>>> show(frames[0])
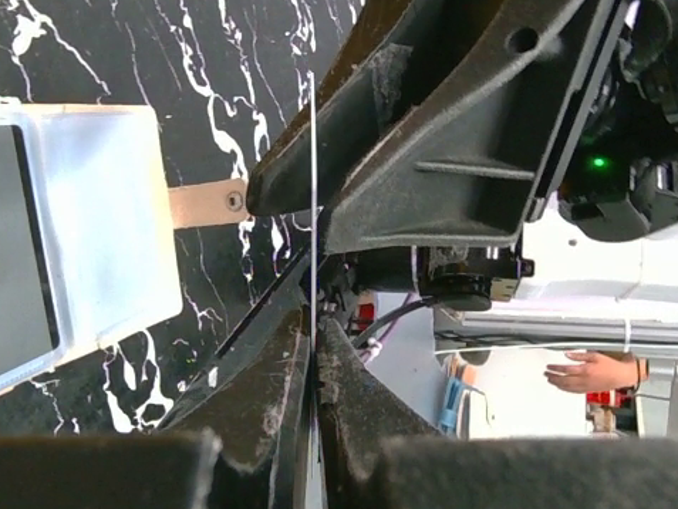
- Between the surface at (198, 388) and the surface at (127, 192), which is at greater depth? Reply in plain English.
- The surface at (198, 388), by depth.
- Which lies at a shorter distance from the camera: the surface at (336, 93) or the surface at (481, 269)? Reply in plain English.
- the surface at (336, 93)
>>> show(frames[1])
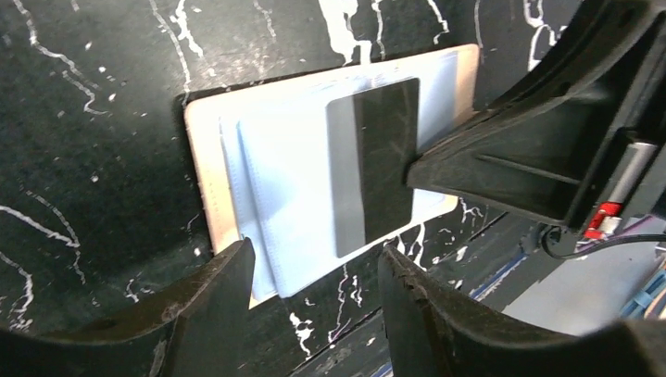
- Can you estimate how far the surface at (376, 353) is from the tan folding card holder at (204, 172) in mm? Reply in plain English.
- Straight line: 206 mm.
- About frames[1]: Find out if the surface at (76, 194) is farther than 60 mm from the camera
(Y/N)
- Y
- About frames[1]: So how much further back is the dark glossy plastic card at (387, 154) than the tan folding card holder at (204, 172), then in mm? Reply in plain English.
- Roughly 48 mm.
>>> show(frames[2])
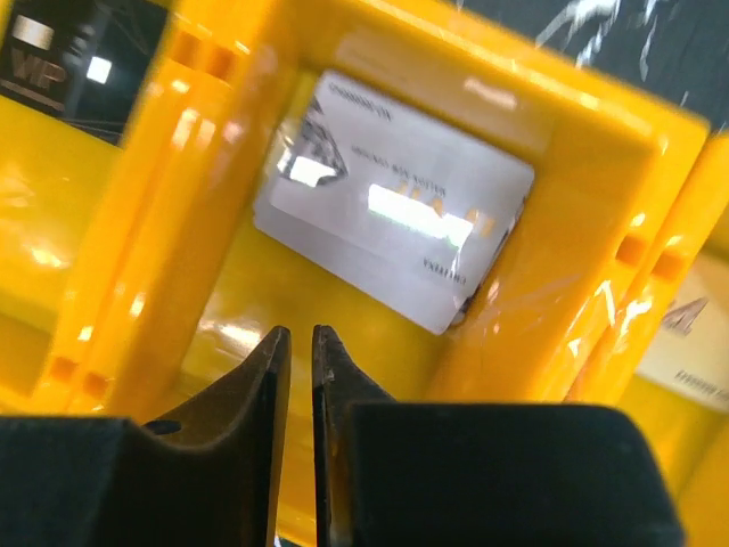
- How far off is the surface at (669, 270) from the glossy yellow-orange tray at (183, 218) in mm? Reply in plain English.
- They're about 125 mm apart.
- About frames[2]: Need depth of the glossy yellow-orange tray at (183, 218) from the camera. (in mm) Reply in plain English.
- I'd say 125 mm.
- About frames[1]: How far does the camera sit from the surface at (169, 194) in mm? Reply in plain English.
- Roughly 155 mm from the viewpoint.
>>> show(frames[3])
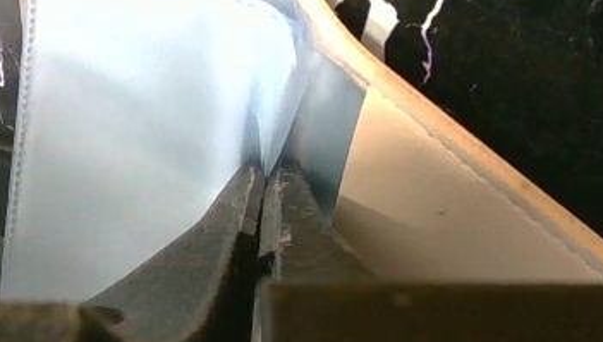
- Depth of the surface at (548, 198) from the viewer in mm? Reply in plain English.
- Its depth is about 111 mm.
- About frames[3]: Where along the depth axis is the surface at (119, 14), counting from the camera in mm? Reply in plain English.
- About 153 mm from the camera.
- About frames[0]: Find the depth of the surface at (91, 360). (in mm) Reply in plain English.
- Its depth is about 265 mm.
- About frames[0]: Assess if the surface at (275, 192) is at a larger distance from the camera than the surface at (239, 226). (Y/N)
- N
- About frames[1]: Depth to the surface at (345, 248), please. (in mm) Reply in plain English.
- The surface at (345, 248) sits about 212 mm away.
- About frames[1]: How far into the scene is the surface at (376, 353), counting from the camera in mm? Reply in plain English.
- The surface at (376, 353) sits about 294 mm away.
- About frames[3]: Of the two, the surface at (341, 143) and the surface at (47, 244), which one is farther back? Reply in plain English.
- The more distant is the surface at (47, 244).
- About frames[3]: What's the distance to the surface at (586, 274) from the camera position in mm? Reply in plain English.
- Its depth is about 110 mm.
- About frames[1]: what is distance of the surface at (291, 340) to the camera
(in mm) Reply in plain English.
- The camera is 230 mm from the surface at (291, 340).
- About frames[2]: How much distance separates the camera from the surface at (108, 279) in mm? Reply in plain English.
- That's 124 mm.
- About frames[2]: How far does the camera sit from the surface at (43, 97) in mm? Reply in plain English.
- Close to 180 mm.
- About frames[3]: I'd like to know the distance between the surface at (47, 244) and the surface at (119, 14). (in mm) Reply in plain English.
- The distance is about 57 mm.
